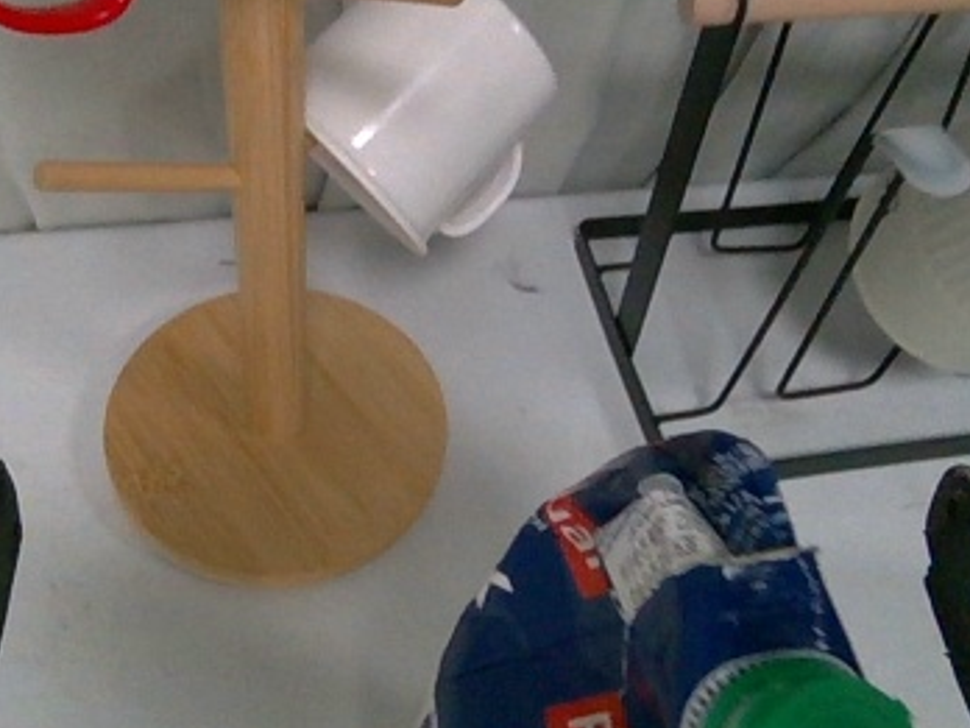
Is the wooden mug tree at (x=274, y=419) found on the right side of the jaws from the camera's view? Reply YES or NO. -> NO
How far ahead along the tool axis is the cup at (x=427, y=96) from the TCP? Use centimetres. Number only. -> 21.5
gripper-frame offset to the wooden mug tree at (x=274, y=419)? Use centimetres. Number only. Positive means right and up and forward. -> [-3.5, -18.0, 22.9]
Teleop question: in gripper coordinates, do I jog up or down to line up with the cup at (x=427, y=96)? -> down
